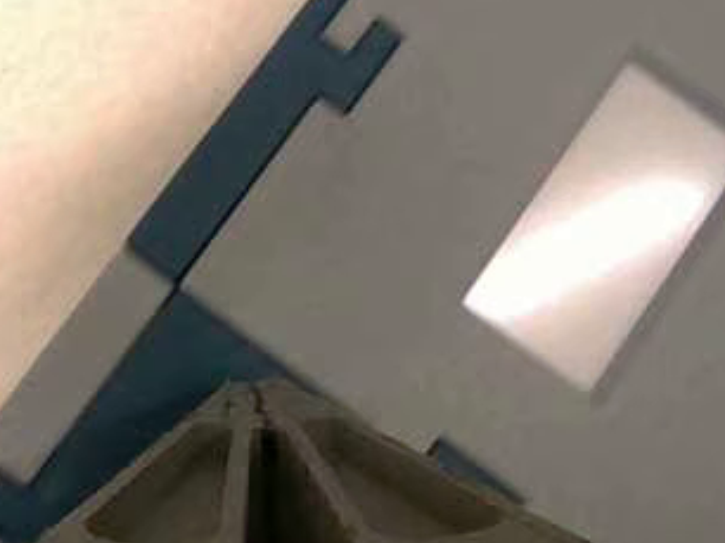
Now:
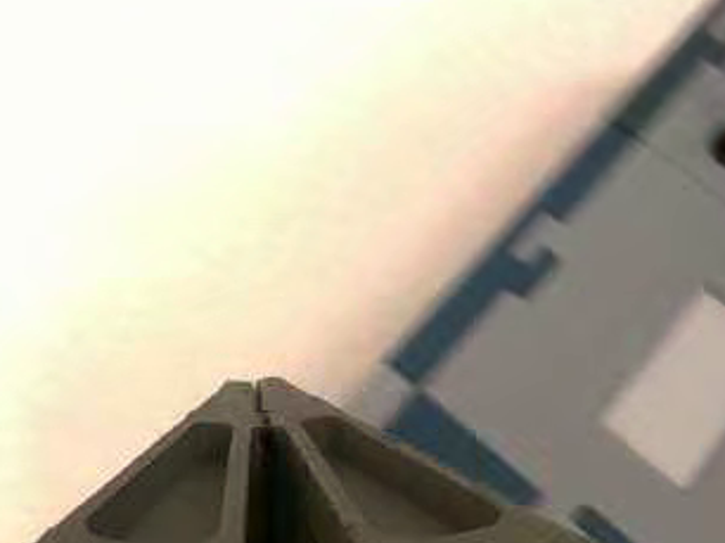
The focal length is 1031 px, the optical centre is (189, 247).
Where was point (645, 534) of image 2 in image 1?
[530, 472]
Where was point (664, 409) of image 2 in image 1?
[565, 271]
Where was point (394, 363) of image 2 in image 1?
[144, 253]
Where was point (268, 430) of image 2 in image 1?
on the gripper
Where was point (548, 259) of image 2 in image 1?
[388, 43]
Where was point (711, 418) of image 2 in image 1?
[636, 276]
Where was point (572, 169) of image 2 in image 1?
out of view
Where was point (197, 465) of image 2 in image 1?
on the gripper
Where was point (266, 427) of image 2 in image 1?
on the gripper
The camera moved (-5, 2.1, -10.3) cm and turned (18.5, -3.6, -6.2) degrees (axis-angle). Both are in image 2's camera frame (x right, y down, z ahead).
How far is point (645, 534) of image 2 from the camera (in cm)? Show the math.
Same point in image 1: (530, 472)
Lens distortion: small
Corrected for the turn = (530, 472) rotated by (-18.5, 3.6, 6.2) degrees = (609, 921)
Parallax in y = 921 − 534 = 387 px
Pixels from centre = 921 − 247 = 674 px
Depth = (focal length × move down − pixels from centre × move ahead) / parallax = (1031 × 2.1 − 674 × (-10.3)) / 387 = (2165.1 − (-6942.2)) / 387 = 9107.3 / 387 = 23.5 cm
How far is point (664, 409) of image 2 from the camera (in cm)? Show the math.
Same point in image 1: (565, 271)
Lens distortion: small
Corrected for the turn = (565, 271) rotated by (-18.5, 3.6, 6.2) degrees = (646, 674)
Parallax in y = 674 − 409 = 265 px
Pixels from centre = 674 − 247 = 427 px
Depth = (focal length × move down − pixels from centre × move ahead) / parallax = (1031 × 2.1 − 427 × (-10.3)) / 265 = (2165.1 − (-4398.1)) / 265 = 6563.2 / 265 = 24.8 cm
